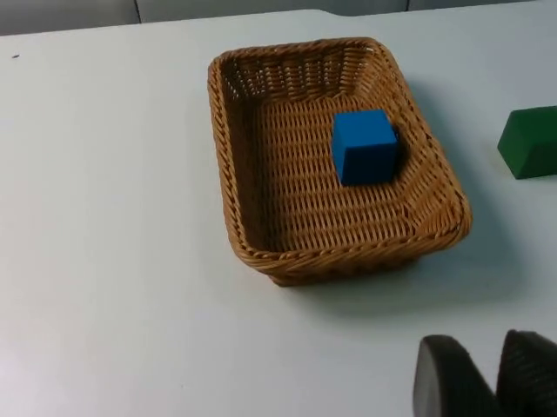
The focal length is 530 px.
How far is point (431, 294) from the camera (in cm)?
46.3
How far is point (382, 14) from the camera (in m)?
0.751
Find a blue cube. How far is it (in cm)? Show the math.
Position in the image: (365, 146)
Edge pixels: (363, 111), (367, 184)
Span in pixels = √((367 - 363)² + (184 - 111)²) = 73 px
True span ≈ 7.1 cm
Depth = focal length × true span / span in pixels = 530 × 7.1 / 73 = 51.5 cm
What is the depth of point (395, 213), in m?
0.509
